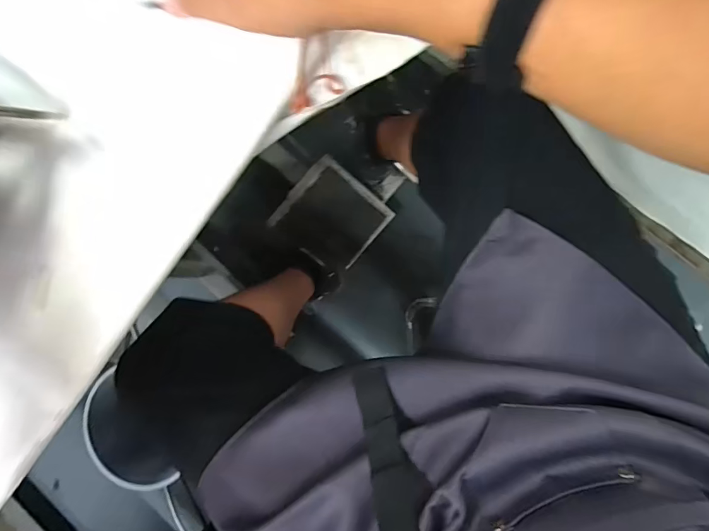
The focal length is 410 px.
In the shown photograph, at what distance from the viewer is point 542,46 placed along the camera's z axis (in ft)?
0.583

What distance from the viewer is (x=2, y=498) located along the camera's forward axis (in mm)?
326

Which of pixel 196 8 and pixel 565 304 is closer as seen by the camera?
pixel 196 8

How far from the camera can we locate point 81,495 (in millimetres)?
1242

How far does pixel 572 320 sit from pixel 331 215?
2.256 feet

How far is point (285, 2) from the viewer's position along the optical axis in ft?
0.735

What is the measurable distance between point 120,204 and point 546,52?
36.7cm

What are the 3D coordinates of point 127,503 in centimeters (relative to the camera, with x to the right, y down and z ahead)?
(-69.3, 73.3, 129.9)

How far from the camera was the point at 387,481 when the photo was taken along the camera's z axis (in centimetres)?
33.5

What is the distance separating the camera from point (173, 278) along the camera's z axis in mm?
997

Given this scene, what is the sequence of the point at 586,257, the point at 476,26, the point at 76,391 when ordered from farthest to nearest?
the point at 586,257, the point at 76,391, the point at 476,26

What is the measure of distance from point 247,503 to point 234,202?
67.6 cm

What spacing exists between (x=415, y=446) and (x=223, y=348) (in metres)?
0.358

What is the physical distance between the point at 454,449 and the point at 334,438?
12.3 cm

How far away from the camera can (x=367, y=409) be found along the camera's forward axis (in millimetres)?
372

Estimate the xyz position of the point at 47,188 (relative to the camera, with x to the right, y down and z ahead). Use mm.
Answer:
(-233, -59, 325)

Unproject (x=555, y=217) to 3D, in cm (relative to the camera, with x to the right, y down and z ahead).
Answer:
(20.3, -4.9, 39.7)

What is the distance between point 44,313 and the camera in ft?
1.046

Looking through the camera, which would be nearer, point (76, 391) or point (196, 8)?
point (196, 8)

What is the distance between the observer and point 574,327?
0.338 meters

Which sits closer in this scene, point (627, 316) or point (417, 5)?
point (417, 5)

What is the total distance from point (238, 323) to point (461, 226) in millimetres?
364

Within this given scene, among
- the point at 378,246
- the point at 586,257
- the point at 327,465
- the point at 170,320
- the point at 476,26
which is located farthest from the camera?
the point at 378,246
